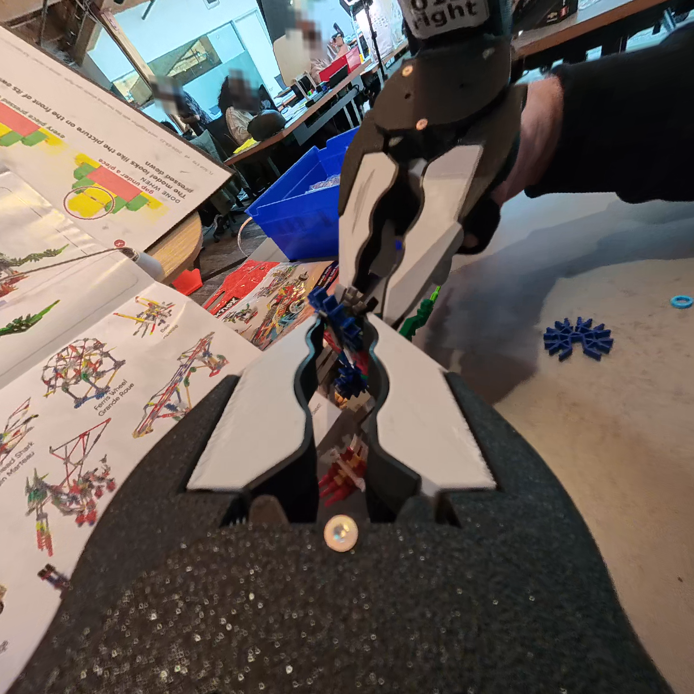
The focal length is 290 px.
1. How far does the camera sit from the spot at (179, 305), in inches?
6.4
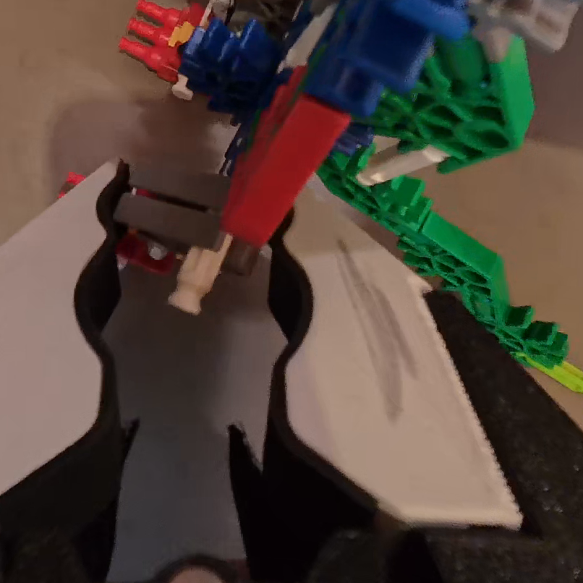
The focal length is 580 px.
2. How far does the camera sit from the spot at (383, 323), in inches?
3.6
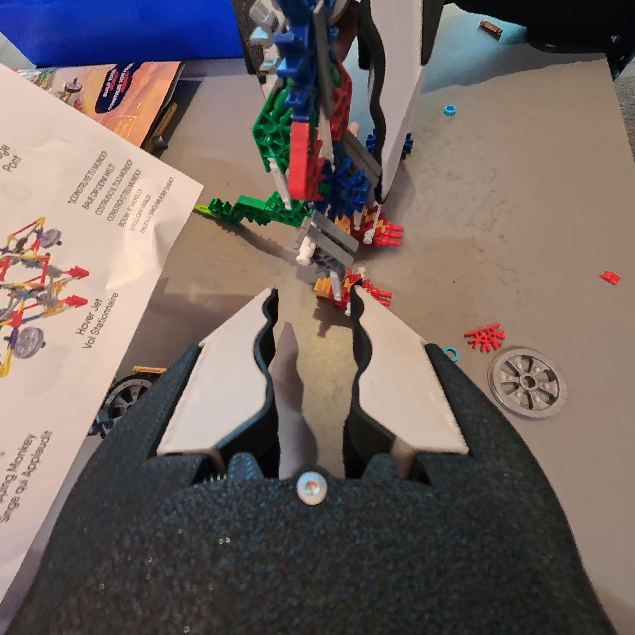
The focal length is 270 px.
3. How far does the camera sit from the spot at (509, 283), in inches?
7.0
